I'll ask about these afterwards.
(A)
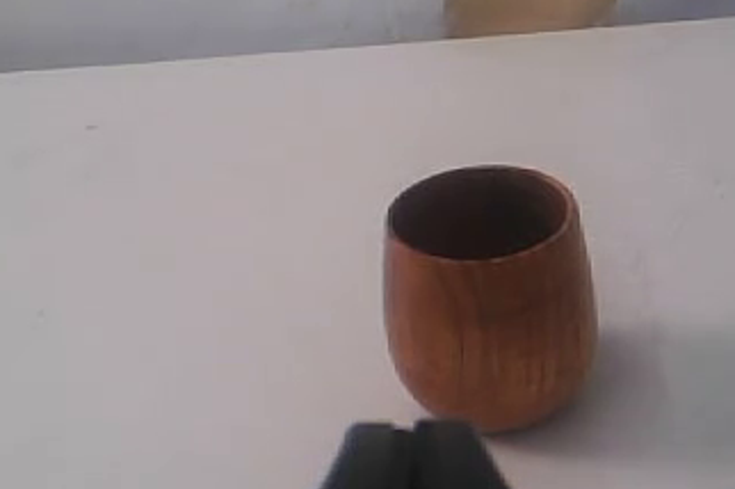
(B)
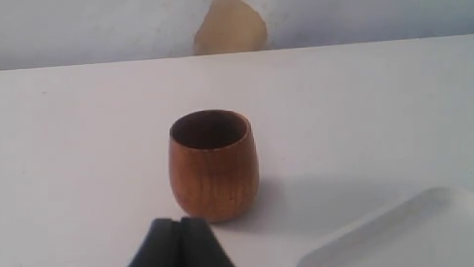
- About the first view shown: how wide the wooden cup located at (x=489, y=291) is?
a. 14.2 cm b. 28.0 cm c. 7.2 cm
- c
